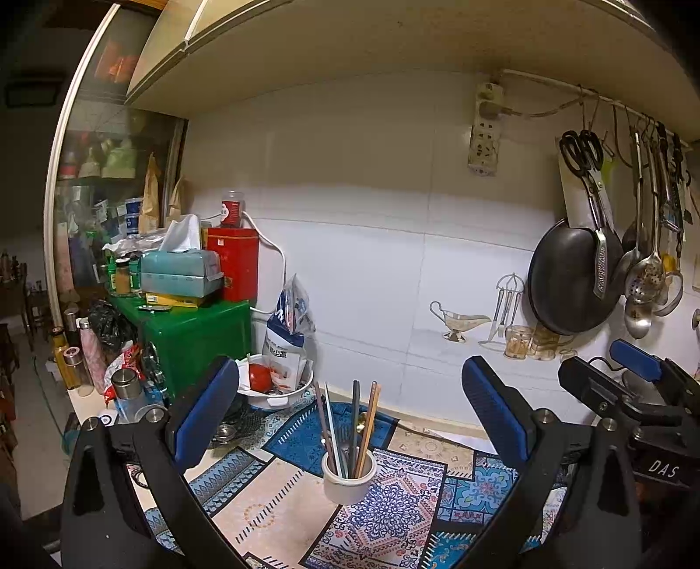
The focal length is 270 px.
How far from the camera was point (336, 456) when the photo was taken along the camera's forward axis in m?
0.399

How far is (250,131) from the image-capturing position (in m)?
0.658

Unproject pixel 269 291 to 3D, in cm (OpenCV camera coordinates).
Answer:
(-22.2, 2.5, 71.5)

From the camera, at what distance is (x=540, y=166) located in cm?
40.3

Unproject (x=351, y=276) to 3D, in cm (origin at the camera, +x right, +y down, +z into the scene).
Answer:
(0.1, -1.3, 61.2)

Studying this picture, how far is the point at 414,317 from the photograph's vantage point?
22.46 inches

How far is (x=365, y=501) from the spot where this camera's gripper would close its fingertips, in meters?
0.449

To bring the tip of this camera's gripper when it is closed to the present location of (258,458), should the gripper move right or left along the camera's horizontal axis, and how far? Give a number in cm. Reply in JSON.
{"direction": "left", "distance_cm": 19.3}

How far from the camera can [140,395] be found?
363 mm

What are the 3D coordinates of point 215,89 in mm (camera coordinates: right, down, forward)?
(-392, -560, 561)

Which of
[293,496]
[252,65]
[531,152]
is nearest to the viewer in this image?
[293,496]

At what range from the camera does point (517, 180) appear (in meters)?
0.431

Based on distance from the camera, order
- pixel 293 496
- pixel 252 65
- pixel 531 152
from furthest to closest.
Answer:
pixel 252 65 → pixel 531 152 → pixel 293 496

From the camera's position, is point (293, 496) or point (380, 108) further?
point (380, 108)

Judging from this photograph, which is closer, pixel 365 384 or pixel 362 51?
pixel 362 51

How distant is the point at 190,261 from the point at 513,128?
761 millimetres

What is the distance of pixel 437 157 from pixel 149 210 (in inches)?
31.95

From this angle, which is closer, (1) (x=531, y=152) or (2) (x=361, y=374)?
(1) (x=531, y=152)

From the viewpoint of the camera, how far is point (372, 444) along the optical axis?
21.14 inches

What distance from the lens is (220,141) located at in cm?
71.2

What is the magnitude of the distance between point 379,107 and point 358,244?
0.323 m

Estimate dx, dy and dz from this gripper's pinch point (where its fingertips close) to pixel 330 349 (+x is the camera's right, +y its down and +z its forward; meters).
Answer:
(-0.052, 0.137, 0.540)

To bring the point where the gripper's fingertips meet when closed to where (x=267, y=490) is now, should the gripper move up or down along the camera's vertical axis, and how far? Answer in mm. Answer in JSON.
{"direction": "down", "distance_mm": 357}

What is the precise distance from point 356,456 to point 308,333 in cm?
27.5

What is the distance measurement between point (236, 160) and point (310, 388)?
0.671m

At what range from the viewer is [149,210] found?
63.8 cm

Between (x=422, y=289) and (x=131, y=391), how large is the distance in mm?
624
